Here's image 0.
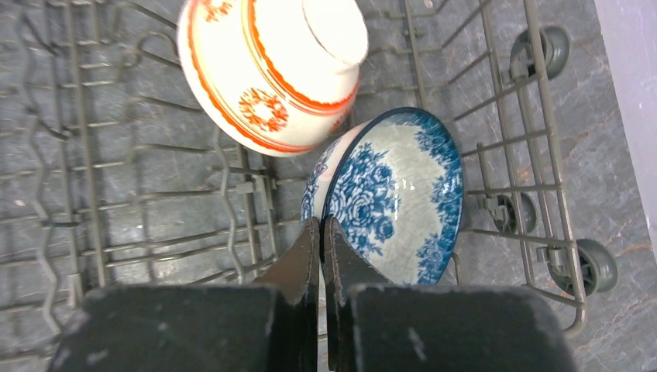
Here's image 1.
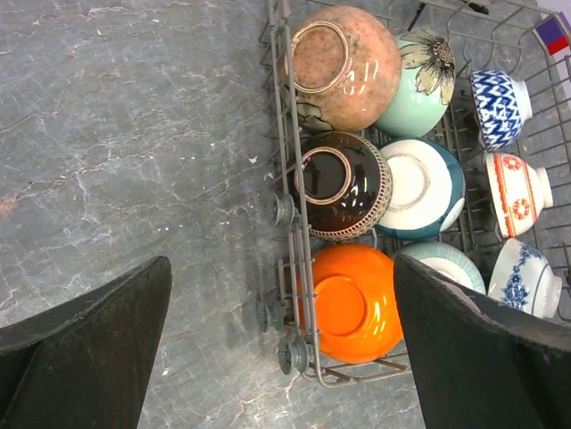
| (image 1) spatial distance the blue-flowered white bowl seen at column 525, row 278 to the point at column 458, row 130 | 9 inches |
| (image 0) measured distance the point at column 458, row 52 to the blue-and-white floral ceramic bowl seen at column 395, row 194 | 6 inches |
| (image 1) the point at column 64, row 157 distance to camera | 14 inches |
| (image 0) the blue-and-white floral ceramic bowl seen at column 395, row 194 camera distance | 8 inches |
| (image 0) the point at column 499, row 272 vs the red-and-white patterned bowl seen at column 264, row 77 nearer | the red-and-white patterned bowl seen at column 264, row 77 |
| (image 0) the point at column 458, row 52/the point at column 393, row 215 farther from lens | the point at column 458, row 52 |
